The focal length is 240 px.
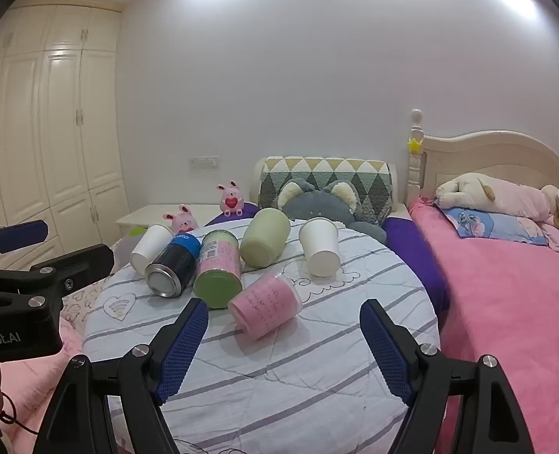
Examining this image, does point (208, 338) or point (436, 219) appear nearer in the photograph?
point (208, 338)

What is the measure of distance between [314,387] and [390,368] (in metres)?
0.156

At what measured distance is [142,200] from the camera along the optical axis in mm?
1841

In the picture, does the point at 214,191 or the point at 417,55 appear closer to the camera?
the point at 417,55

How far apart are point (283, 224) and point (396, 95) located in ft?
3.498

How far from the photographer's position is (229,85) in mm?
1253

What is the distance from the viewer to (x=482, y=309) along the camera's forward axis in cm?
42.4

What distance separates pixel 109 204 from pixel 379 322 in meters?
2.231

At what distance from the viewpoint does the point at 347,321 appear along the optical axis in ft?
0.907

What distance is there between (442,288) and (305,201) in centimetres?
66.3

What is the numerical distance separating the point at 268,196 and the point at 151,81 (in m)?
1.331

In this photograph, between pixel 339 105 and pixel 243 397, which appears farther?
pixel 339 105

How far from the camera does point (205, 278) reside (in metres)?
0.294

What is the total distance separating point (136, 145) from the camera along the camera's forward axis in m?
1.637

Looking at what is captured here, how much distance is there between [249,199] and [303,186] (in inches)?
15.94

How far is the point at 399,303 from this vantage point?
292mm

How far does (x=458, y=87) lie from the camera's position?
853 millimetres

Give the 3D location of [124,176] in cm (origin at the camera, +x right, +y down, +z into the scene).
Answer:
(-138.6, -47.3, 180.2)

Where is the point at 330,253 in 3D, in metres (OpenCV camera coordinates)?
(0.076, 0.040, 0.356)

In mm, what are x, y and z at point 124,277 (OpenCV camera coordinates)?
(-295, 91, 380)

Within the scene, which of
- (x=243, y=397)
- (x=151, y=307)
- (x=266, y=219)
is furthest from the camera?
(x=266, y=219)

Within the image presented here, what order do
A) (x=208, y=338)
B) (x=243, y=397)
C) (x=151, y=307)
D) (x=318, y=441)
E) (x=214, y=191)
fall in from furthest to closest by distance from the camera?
(x=214, y=191)
(x=151, y=307)
(x=208, y=338)
(x=243, y=397)
(x=318, y=441)

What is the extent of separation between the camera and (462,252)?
67.2cm
